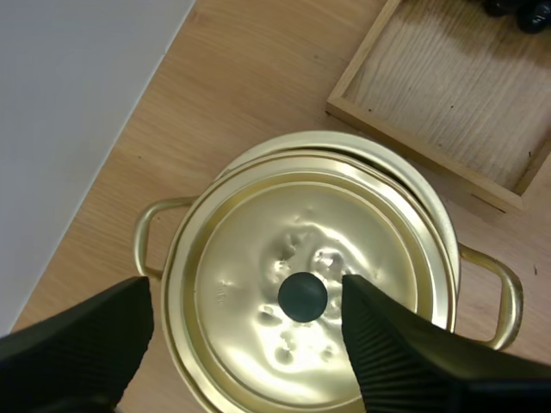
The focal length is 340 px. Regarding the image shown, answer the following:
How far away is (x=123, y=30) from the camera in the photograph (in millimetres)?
235

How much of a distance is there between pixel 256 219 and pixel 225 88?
0.463 feet

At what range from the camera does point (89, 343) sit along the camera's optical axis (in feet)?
0.268

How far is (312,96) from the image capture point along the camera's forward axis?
273mm

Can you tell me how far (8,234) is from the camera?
0.239 metres

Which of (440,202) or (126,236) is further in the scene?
(126,236)

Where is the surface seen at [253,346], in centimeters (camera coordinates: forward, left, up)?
(19.4, 1.6, -8.3)

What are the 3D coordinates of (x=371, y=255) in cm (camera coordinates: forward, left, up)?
(19.1, -5.2, -3.0)

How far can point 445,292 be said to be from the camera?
0.189 metres

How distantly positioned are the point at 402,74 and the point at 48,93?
247 mm

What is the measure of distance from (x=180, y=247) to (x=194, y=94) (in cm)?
14.7

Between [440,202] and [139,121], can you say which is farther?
[139,121]

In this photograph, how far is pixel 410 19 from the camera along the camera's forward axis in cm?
25.6

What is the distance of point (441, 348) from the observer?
63 millimetres

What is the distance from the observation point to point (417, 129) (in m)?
0.254

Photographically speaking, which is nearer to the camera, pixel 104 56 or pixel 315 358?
pixel 315 358

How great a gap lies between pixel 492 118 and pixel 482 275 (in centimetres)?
12.0
